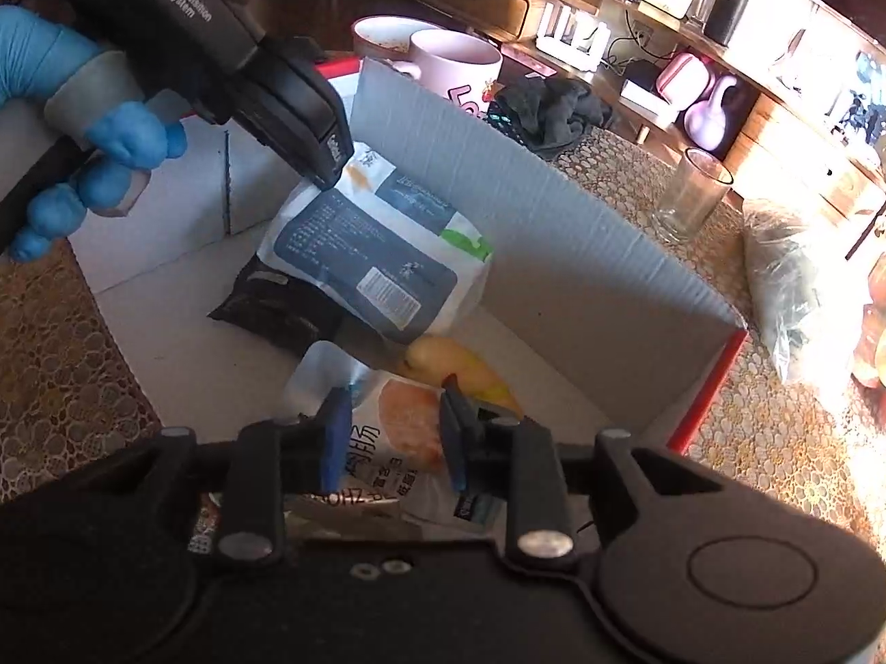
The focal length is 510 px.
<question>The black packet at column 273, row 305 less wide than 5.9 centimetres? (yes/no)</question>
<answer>yes</answer>
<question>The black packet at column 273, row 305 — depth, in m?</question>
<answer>Depth: 0.258 metres.</answer>
